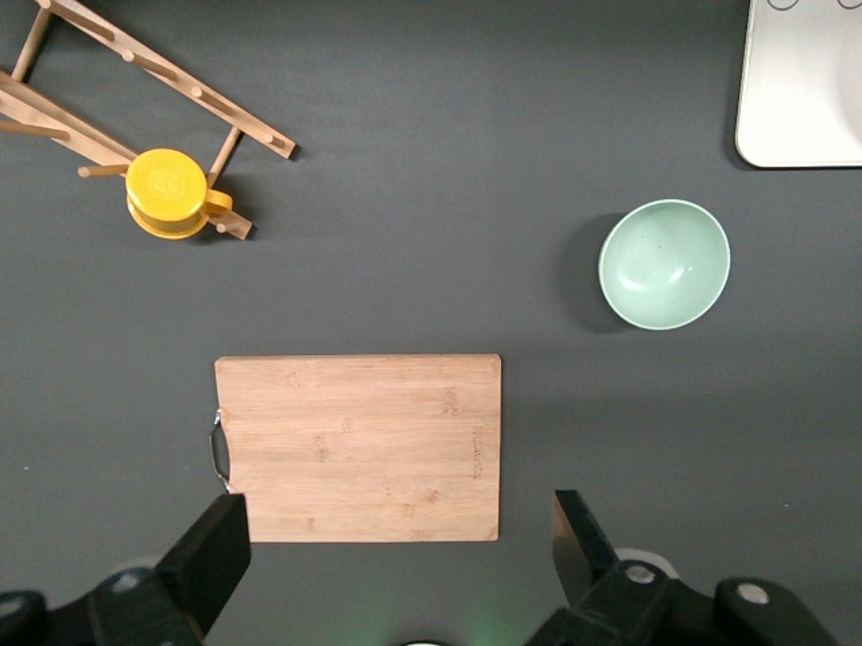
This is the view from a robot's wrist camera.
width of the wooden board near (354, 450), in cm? 32.4 cm
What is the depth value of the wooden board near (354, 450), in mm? 625 mm
